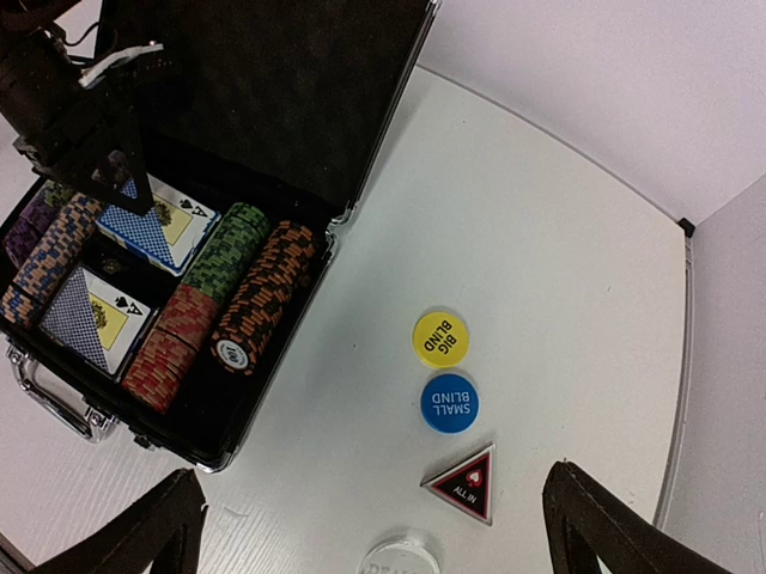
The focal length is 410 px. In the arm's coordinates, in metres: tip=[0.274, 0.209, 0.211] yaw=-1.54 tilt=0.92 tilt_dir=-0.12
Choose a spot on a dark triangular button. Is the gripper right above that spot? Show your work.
Dark triangular button: pixel (463, 484)
Going straight down, the gripper lands at: (316, 478)
Error right in the picture ≈ 0.115 m
Error up in the picture ≈ -0.010 m
Picture right, in the arm's axes = (cos(yaw), sin(yaw)) = (cos(-1.54), sin(-1.54)) = (0.031, -1.000)
Picture up, in the arm's axes = (-sin(yaw), cos(yaw)) = (1.000, 0.031)
Move = error right × picture right + error up × picture up = 0.115 × (0.031, -1.000) + (-0.010) × (1.000, 0.031) = (-0.006, -0.115) m
Goal = tip + move = (0.274, 0.209) + (-0.006, -0.115) = (0.268, 0.094) m
Distance to move = √((-0.006)² + (-0.115)²) = 0.115 m
Lined up (within 0.02 m)? 0.115 ≥ 0.02, so no
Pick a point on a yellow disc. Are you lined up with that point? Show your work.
Yellow disc: pixel (439, 337)
Going straight down, the gripper lands at: (316, 478)
Error right in the picture ≈ 0.102 m
Error up in the picture ≈ 0.116 m
Picture right, in the arm's axes = (cos(yaw), sin(yaw)) = (cos(-1.54), sin(-1.54)) = (0.031, -1.000)
Picture up, in the arm's axes = (-sin(yaw), cos(yaw)) = (1.000, 0.031)
Move = error right × picture right + error up × picture up = 0.102 × (0.031, -1.000) + 0.116 × (1.000, 0.031) = (0.119, -0.098) m
Goal = tip + move = (0.274, 0.209) + (0.119, -0.098) = (0.393, 0.111) m
Distance to move = √(0.119² + (-0.098)²) = 0.154 m
Lined up (within 0.02 m)? 0.154 ≥ 0.02, so no
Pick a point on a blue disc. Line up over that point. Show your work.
Blue disc: pixel (450, 400)
Going straight down, the gripper lands at: (316, 478)
Error right in the picture ≈ 0.108 m
Error up in the picture ≈ 0.062 m
Picture right, in the arm's axes = (cos(yaw), sin(yaw)) = (cos(-1.54), sin(-1.54)) = (0.031, -1.000)
Picture up, in the arm's axes = (-sin(yaw), cos(yaw)) = (1.000, 0.031)
Move = error right × picture right + error up × picture up = 0.108 × (0.031, -1.000) + 0.062 × (1.000, 0.031) = (0.065, -0.106) m
Goal = tip + move = (0.274, 0.209) + (0.065, -0.106) = (0.339, 0.103) m
Distance to move = √(0.065² + (-0.106)²) = 0.124 m
Already lined up (within 0.02 m)? 0.124 ≥ 0.02, so no
